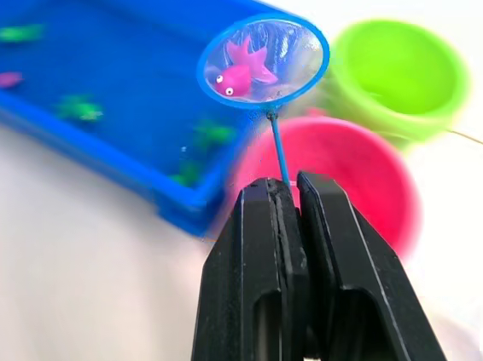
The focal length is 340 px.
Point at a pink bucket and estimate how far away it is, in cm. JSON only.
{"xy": [335, 148], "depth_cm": 23.5}
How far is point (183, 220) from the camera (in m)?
0.256
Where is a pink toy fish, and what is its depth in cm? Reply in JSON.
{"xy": [233, 83], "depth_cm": 18.4}
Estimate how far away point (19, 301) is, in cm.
23.9
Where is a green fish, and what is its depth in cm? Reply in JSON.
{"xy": [76, 107], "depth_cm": 29.1}
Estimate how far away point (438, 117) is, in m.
0.249
